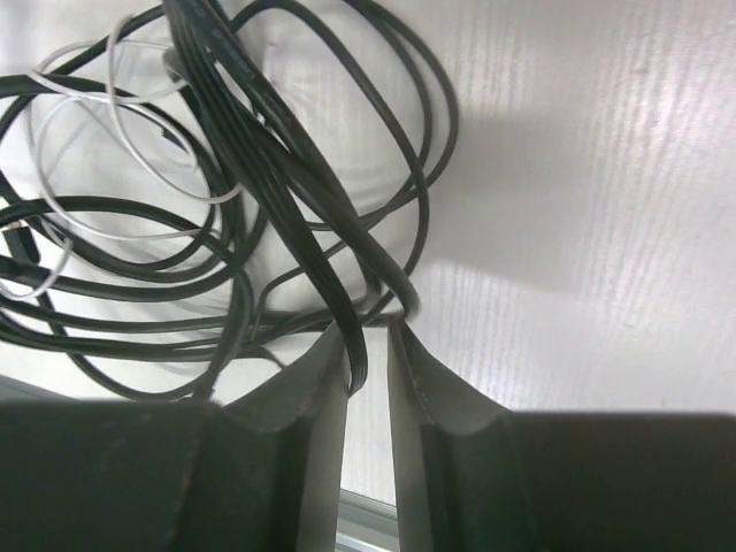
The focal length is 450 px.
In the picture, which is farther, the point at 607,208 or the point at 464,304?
the point at 464,304

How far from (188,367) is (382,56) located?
0.203m

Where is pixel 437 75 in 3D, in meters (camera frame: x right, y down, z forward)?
(0.023, -0.070, 0.158)

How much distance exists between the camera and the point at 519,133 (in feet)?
0.515

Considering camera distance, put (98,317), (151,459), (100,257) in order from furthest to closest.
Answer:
(98,317) → (100,257) → (151,459)

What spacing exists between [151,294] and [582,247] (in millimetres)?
206

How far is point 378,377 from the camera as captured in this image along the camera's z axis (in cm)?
21.7

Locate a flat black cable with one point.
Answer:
[286,171]

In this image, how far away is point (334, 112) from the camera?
6.90 inches

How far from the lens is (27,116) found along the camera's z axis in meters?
0.224

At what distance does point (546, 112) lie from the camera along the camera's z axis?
0.152 meters

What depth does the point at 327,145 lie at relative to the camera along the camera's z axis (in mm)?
181

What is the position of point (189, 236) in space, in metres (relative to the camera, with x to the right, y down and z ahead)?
(-0.092, -0.019, 0.224)

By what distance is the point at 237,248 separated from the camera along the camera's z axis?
0.691ft

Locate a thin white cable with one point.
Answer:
[130, 145]

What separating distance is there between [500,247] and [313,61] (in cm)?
10.1

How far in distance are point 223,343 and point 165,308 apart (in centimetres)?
4.3

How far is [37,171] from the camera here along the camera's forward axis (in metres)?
0.234

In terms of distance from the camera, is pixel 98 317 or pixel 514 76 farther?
pixel 98 317
